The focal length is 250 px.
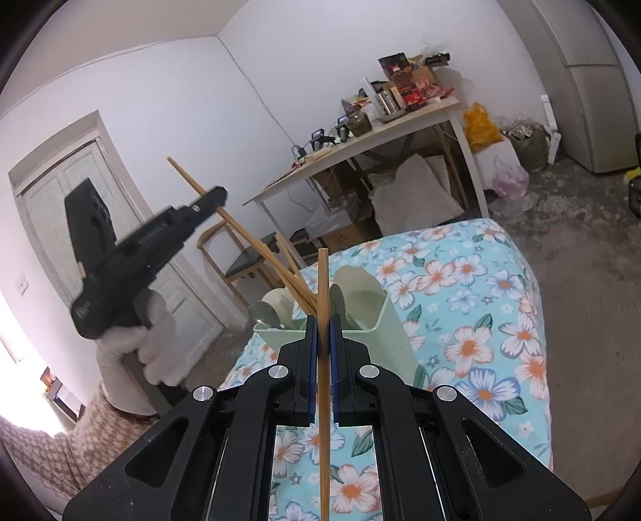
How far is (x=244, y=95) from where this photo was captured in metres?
1.969

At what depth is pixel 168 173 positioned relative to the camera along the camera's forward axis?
1389mm

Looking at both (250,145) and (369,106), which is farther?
(250,145)

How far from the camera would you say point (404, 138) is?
1609mm

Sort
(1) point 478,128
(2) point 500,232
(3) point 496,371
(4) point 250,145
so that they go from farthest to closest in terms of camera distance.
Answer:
(4) point 250,145 → (1) point 478,128 → (2) point 500,232 → (3) point 496,371

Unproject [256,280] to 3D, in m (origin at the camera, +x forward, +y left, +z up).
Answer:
(1.864, 0.551, -0.131)

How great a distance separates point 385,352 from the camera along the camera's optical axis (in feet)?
0.691

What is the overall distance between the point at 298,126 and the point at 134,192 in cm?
166.6

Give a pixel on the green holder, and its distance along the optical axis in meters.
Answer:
(385, 321), 0.213 meters

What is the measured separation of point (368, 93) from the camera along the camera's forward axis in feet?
3.667

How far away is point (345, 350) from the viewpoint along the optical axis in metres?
0.091

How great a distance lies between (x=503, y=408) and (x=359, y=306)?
0.648 feet

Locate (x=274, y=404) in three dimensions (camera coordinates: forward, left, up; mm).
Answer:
(67, 17, -44)

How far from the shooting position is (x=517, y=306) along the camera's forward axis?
257mm

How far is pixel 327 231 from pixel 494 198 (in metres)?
1.060

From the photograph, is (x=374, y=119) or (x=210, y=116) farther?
(x=210, y=116)

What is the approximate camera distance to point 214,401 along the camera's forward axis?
0.200 feet

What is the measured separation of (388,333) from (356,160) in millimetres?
2113
